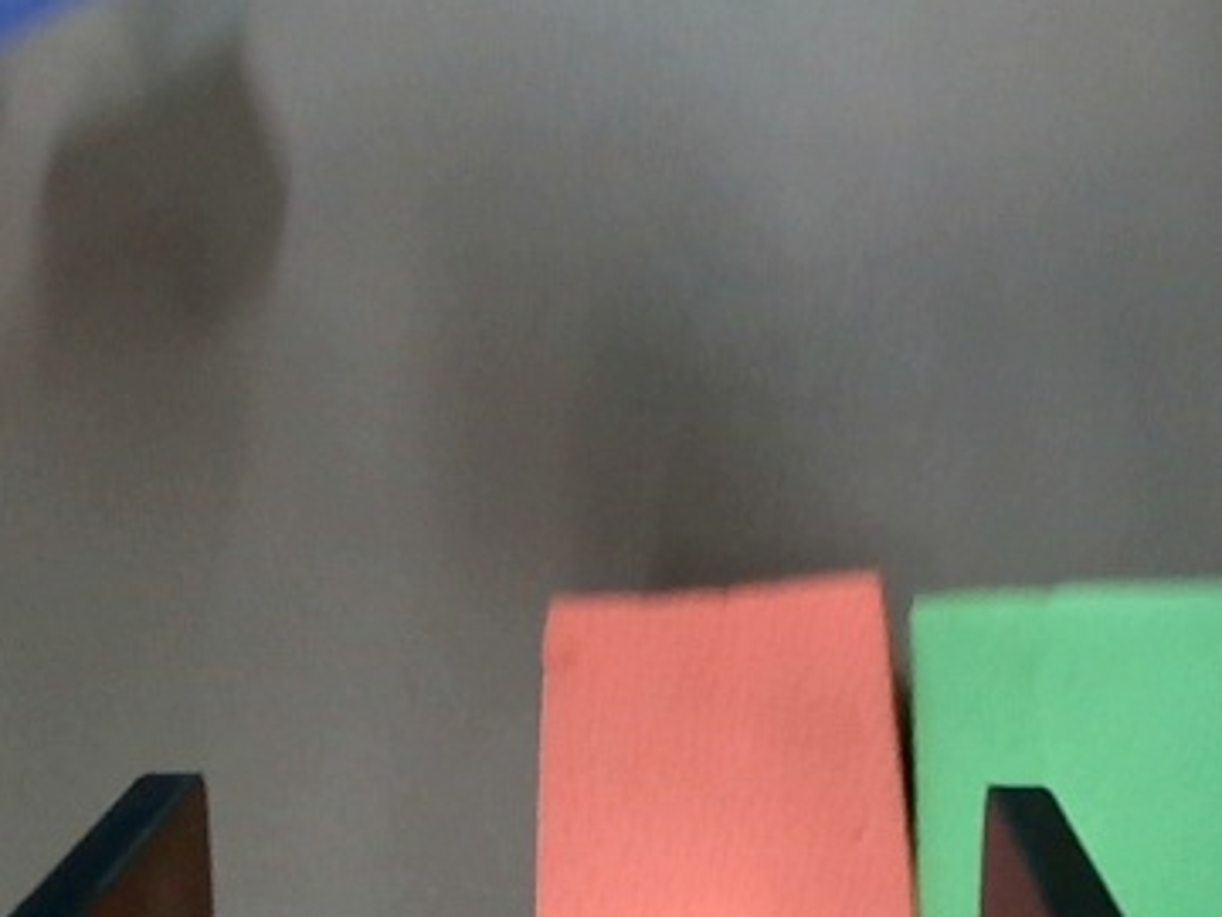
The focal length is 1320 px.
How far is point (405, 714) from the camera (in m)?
0.292
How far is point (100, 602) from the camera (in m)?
0.319
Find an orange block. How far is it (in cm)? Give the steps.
Location: (724, 772)
Opposite edges: (537, 792), (906, 765)
Span in the image = sqrt((906 - 537)^2 + (792 - 765)^2) = 370 px
Physical span ≈ 6.0 cm
Depth = focal length * physical span / span in the image = 1320 * 6.0 / 370 = 21.4 cm
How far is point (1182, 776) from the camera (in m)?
0.202
